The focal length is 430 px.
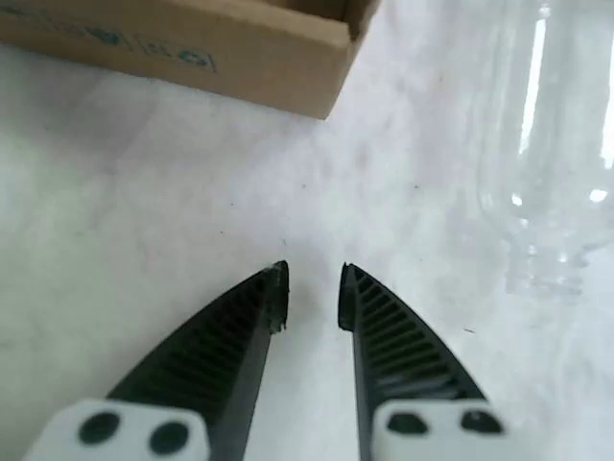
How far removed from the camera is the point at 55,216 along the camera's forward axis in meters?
0.169

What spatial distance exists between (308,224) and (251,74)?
6.3 centimetres

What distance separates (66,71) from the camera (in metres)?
0.174

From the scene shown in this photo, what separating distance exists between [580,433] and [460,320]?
0.239ft

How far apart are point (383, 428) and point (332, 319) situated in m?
0.103

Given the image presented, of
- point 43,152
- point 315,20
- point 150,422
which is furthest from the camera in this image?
point 43,152

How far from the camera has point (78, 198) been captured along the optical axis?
0.560ft

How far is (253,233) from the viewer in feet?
0.575

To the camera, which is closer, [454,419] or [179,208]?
[454,419]

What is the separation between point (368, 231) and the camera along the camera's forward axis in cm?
18.1

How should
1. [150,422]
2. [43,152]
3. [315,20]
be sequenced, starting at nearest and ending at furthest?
[150,422], [315,20], [43,152]

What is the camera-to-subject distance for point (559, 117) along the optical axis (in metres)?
0.194

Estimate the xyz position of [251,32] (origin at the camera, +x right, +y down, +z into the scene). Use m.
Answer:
(-0.016, -0.050, 0.109)

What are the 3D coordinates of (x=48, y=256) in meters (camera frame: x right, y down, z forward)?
(-0.103, 0.010, 0.168)

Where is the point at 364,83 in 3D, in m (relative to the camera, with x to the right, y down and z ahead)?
(0.021, -0.064, 0.187)

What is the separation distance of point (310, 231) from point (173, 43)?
85 millimetres

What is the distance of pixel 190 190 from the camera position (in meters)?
0.175

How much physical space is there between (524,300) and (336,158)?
0.330 ft

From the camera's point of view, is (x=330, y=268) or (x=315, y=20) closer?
(x=315, y=20)

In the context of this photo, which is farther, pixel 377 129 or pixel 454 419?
pixel 377 129

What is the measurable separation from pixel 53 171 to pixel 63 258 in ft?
0.115

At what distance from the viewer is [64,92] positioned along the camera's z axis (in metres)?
0.173

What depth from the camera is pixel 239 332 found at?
10.4cm
